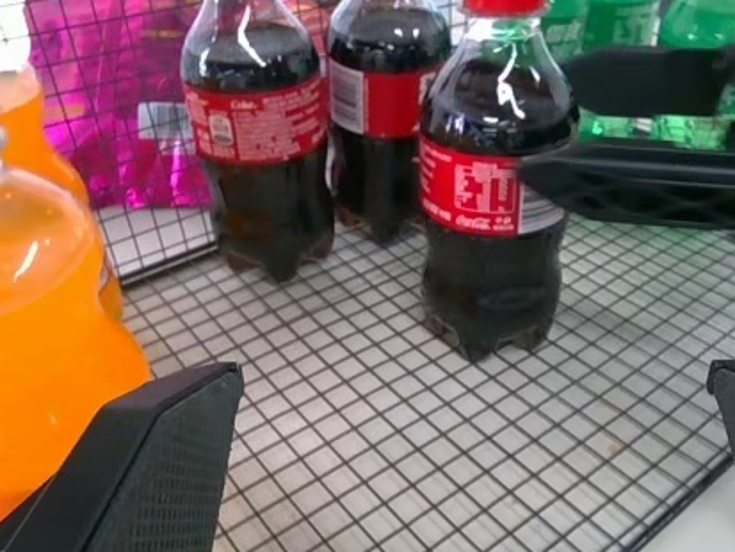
estimated depth of point (290,357) = 13 inches.
estimated depth of point (287,107) = 12 inches.
estimated depth of point (684,251) = 15 inches.
